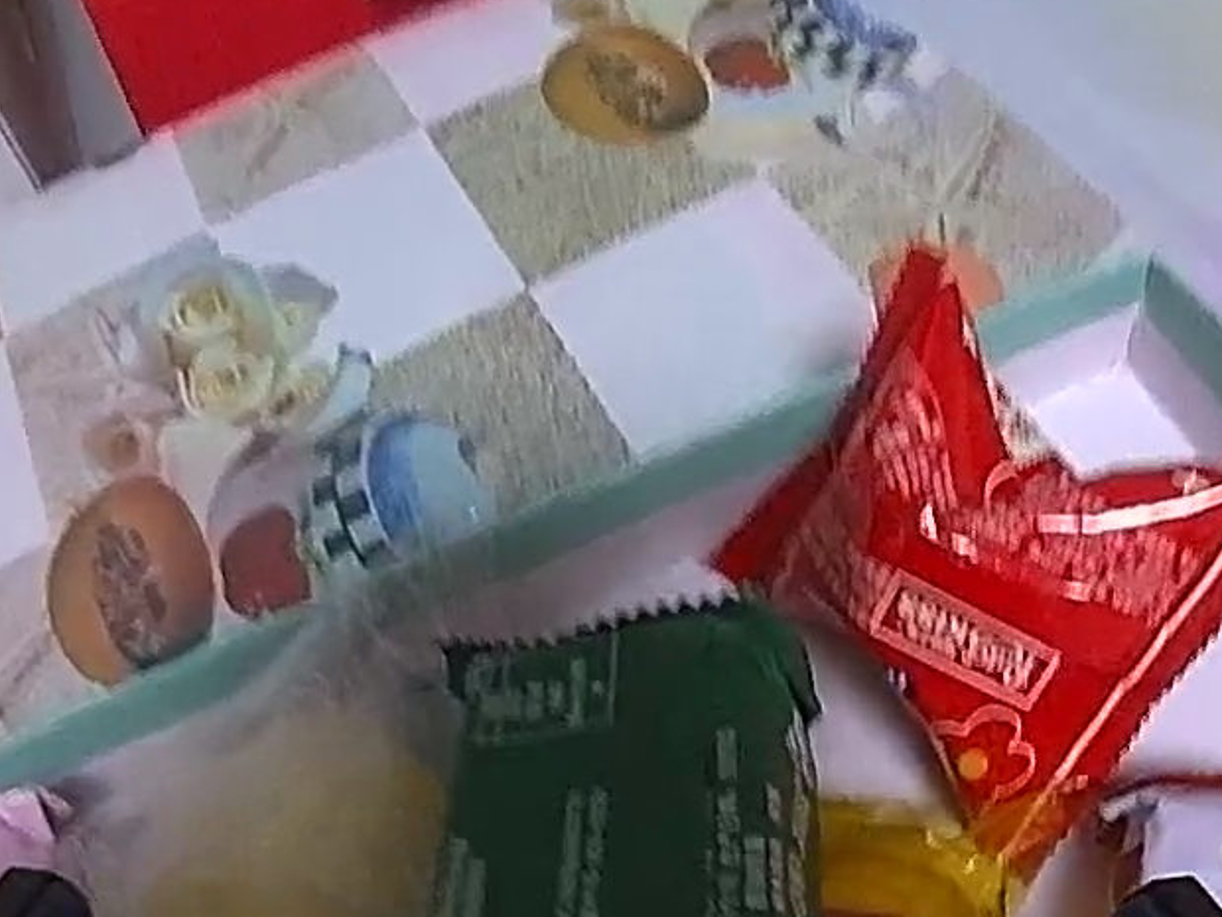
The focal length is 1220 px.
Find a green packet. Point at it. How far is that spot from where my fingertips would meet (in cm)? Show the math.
Where the fingertips would meet: pixel (600, 858), depth ≈ 12.9 cm
Green packet: pixel (627, 874), depth ≈ 13.0 cm
Forward = object depth − fingertip depth = 13.0 − 12.9 = 0.1 cm
Right of the fingertips ≈ 0.3 cm
Down from the fingertips ≈ 0.2 cm
Straight-line distance = √(forward² + right² + down²) = √(0.1² + 0.3² + 0.2²) = 0.4 cm
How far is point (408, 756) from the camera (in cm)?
17.4
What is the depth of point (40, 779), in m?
0.205
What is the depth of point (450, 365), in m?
0.264
